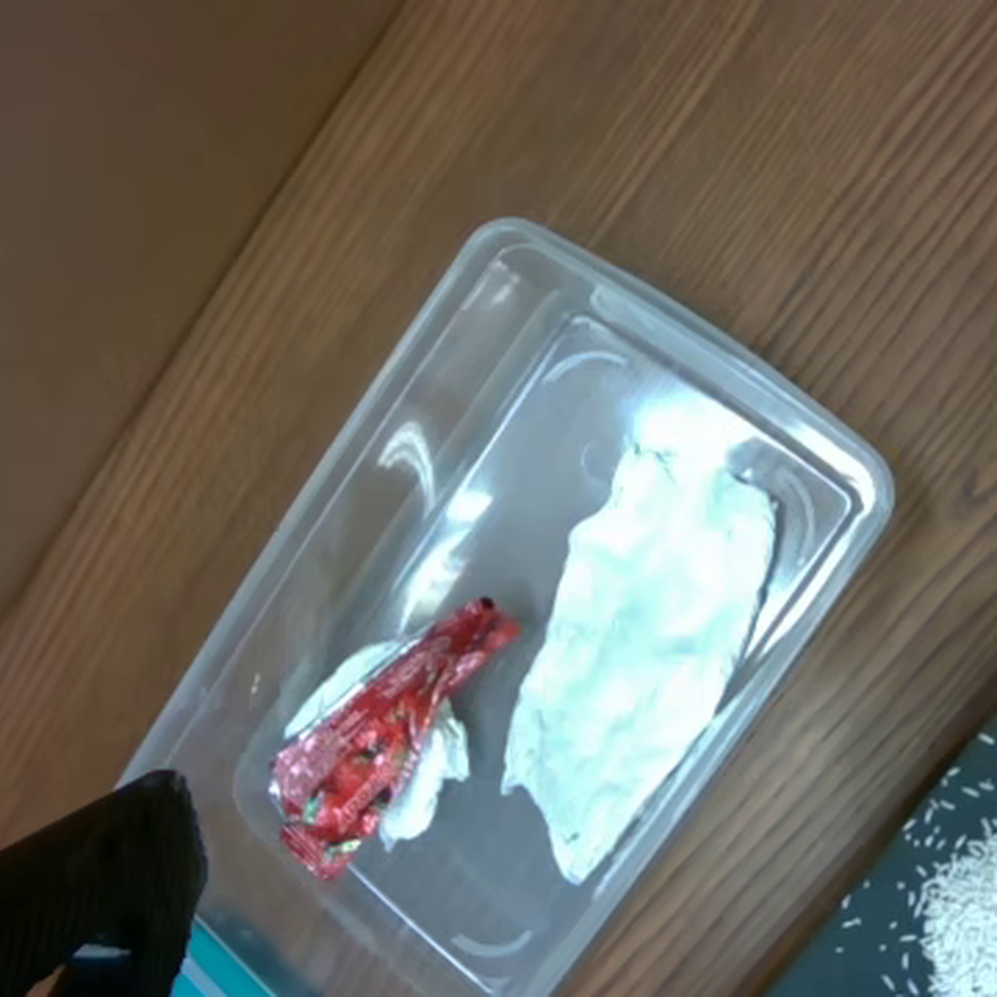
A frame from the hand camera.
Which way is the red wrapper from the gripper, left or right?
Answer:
left
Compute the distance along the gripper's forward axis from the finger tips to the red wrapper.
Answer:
24.1 centimeters
